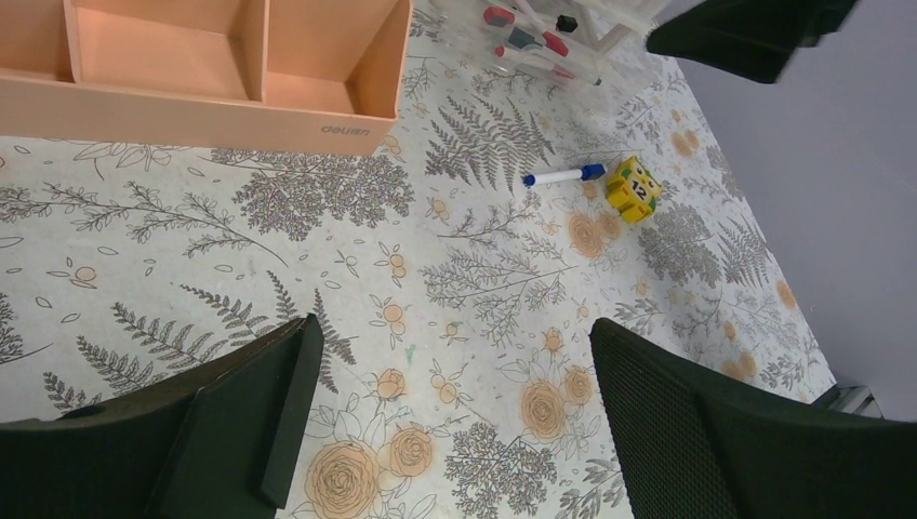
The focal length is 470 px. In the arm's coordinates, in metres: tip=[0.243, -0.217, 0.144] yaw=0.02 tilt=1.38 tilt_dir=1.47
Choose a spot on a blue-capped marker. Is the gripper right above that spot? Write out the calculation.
Blue-capped marker: pixel (590, 172)
Where the gripper would land: (324, 394)
Offset right in the image ≈ 0.224 m
Offset up in the image ≈ 0.232 m
Image right, in the arm's axes = (cos(yaw), sin(yaw)) = (cos(0.02), sin(0.02)) = (1.000, 0.020)
Image up, in the arm's axes = (-sin(yaw), cos(yaw)) = (-0.020, 1.000)
Move = offset right · image right + offset up · image up = 0.224 · (1.000, 0.020) + 0.232 · (-0.020, 1.000) = (0.219, 0.236) m
Target = tip + move = (0.243, -0.217) + (0.219, 0.236) = (0.462, 0.019) m
Length of the move = √(0.219² + 0.236²) = 0.322 m
Lined up (within 0.02 m)? 0.322 ≥ 0.02, so no
